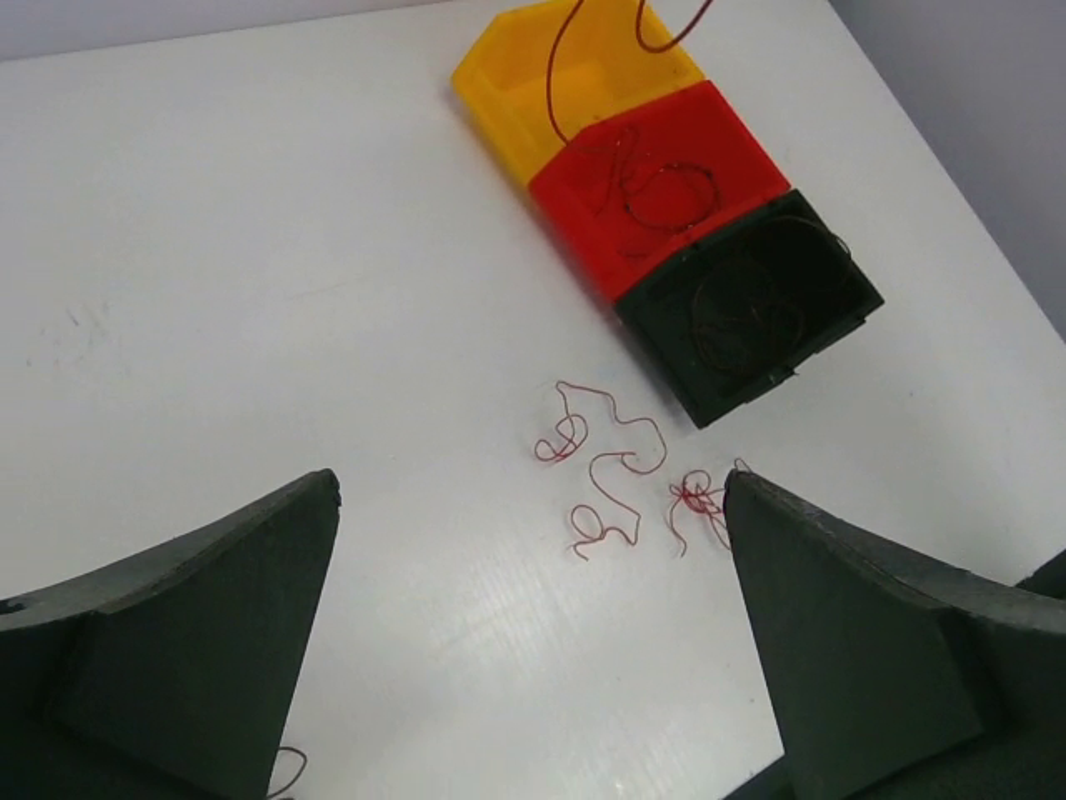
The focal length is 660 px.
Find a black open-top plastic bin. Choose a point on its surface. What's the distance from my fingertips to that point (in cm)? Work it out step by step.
Where the fingertips would meet: pixel (529, 485), depth ≈ 14.9 cm
Black open-top plastic bin: pixel (768, 290), depth ≈ 58.0 cm
Forward = object depth - fingertip depth = 58.0 - 14.9 = 43.1 cm
Right of the fingertips ≈ 20.8 cm
Down from the fingertips ≈ -12.3 cm
Straight-line distance = √(forward² + right² + down²) = √(43.1² + 20.8² + (-12.3)²) = 49.4 cm
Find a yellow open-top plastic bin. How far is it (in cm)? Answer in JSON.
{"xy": [605, 75], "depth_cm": 61.7}
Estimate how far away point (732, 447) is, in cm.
52.9
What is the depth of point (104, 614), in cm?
7.0
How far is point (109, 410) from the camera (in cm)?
42.4
